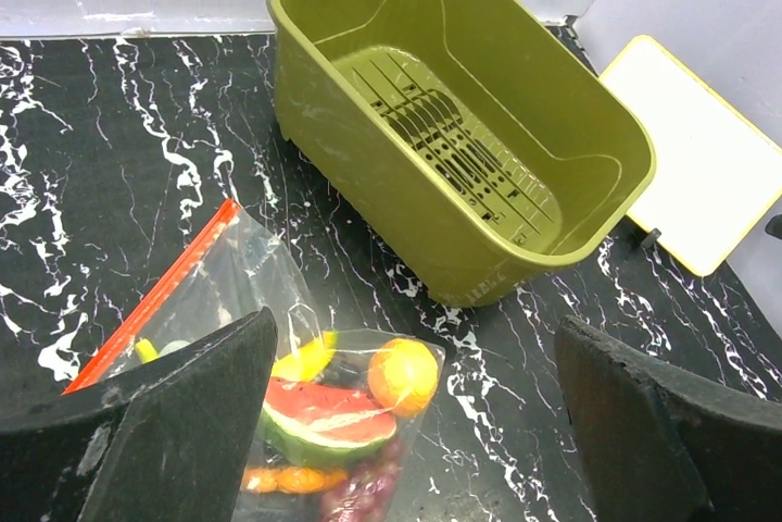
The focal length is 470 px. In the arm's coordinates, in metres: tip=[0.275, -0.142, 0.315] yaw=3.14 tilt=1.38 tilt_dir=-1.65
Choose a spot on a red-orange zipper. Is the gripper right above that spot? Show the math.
Red-orange zipper: pixel (121, 339)
Where the gripper would land: (302, 426)
Error right in the picture ≈ -0.141 m
Error up in the picture ≈ 0.069 m
Picture right, in the arm's axes = (cos(yaw), sin(yaw)) = (cos(3.14), sin(3.14)) = (-1.000, 0.002)
Picture up, in the arm's axes = (-sin(yaw), cos(yaw)) = (-0.002, -1.000)
Move = error right * picture right + error up * picture up = -0.141 * (-1.000, 0.002) + 0.069 * (-0.002, -1.000) = (0.141, -0.069) m
Goal = tip + move = (0.275, -0.142) + (0.141, -0.069) = (0.416, -0.211) m
Distance to move = sqrt(0.141^2 + (-0.069)^2) = 0.157 m
Lined up (within 0.02 m)? 0.157 >= 0.02, so no
